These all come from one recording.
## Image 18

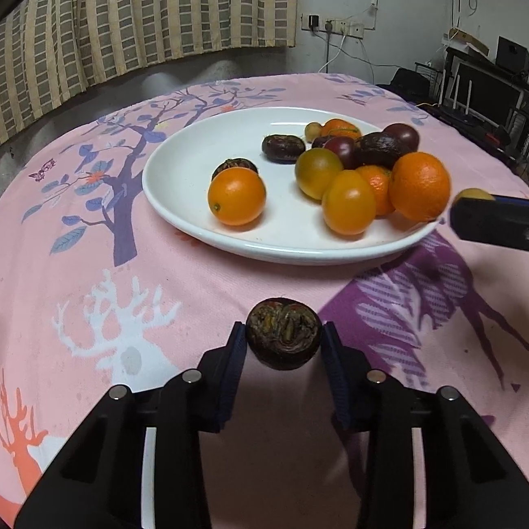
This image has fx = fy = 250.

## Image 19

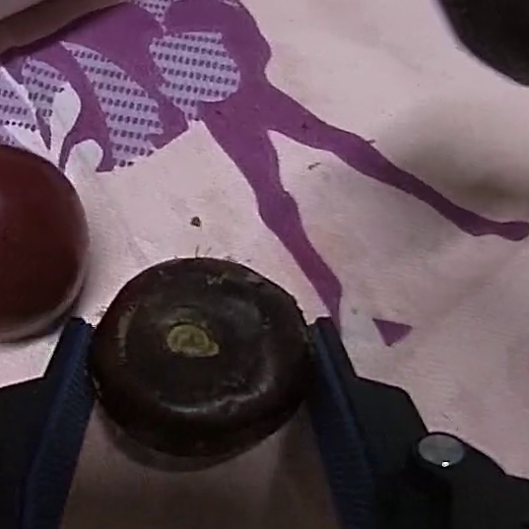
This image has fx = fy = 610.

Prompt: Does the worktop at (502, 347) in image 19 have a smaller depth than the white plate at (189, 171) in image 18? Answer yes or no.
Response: Yes.

